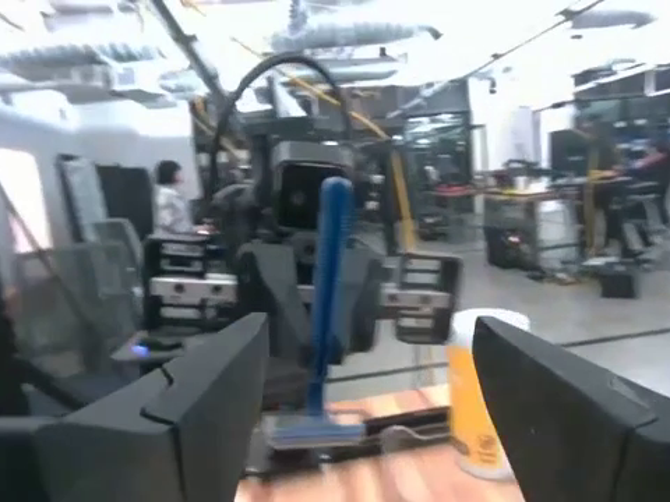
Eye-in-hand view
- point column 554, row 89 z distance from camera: 5.31 m.
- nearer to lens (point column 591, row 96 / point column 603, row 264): Point column 603, row 264.
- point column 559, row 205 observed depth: 4.91 m.
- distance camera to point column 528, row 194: 4.95 m.
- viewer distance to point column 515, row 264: 5.10 m.
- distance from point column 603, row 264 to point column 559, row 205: 0.89 m.
